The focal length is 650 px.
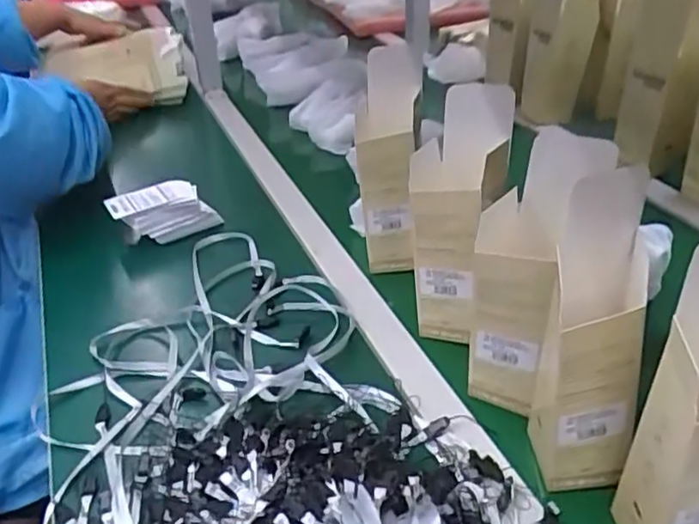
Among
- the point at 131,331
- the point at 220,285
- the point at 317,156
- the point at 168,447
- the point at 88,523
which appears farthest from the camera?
the point at 317,156

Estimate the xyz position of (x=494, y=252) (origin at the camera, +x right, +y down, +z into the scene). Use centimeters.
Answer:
(11.2, -0.8, 50.3)

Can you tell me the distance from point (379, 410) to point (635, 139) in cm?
62.0

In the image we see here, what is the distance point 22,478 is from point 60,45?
4.484ft

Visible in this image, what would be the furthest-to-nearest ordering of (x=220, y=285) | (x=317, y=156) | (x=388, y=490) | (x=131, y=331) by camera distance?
(x=317, y=156) > (x=220, y=285) > (x=131, y=331) > (x=388, y=490)

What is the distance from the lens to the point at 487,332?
1.736 feet

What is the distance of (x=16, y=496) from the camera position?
80.3cm

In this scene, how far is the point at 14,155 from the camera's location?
807 millimetres

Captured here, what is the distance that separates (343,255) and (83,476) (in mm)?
403

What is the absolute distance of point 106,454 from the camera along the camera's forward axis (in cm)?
55.2

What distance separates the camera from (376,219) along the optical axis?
72.6 cm

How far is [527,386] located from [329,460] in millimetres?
181

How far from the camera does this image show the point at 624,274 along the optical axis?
0.472m

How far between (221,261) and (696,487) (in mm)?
589

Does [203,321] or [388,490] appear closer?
[388,490]

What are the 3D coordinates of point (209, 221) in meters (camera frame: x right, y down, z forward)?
(-0.190, -0.055, 0.881)

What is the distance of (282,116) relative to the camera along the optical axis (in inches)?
51.21

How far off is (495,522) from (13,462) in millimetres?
622

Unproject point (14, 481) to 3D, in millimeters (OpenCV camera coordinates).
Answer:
(-413, 270, 801)

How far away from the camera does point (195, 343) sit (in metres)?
0.671

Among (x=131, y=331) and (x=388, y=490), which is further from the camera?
(x=131, y=331)

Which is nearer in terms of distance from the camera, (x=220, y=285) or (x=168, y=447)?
(x=168, y=447)

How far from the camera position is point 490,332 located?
530 mm
